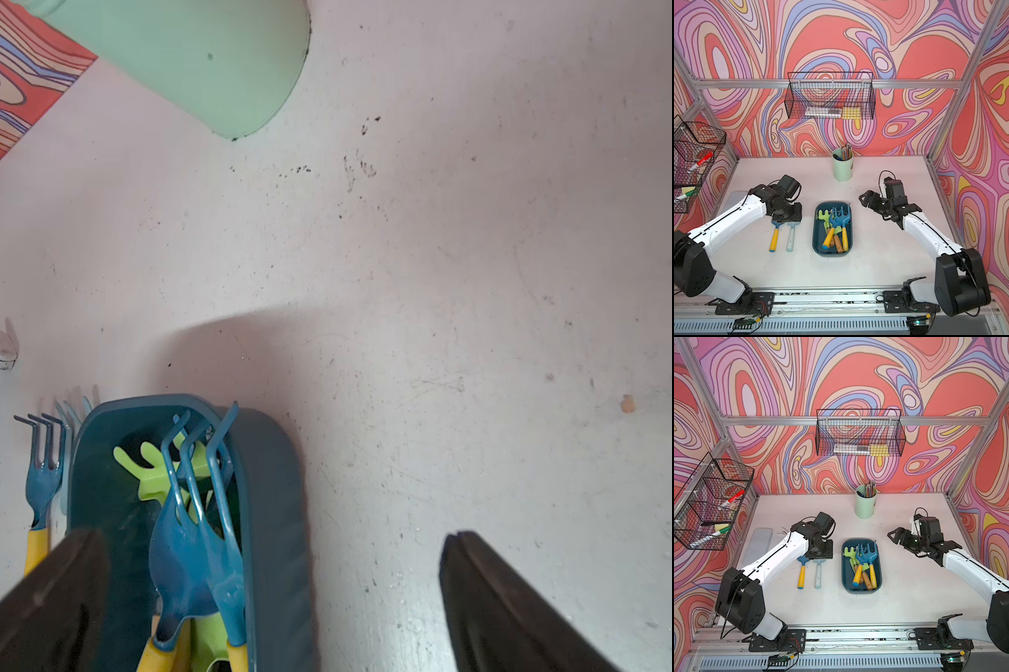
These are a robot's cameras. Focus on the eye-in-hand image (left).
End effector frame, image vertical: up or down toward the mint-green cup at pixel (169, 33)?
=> Up.
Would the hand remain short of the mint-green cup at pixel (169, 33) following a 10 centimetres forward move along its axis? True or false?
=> True.
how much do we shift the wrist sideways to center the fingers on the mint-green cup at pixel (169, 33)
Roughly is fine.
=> 6 centimetres to the left.
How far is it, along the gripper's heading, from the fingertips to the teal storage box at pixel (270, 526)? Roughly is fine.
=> 8 centimetres.
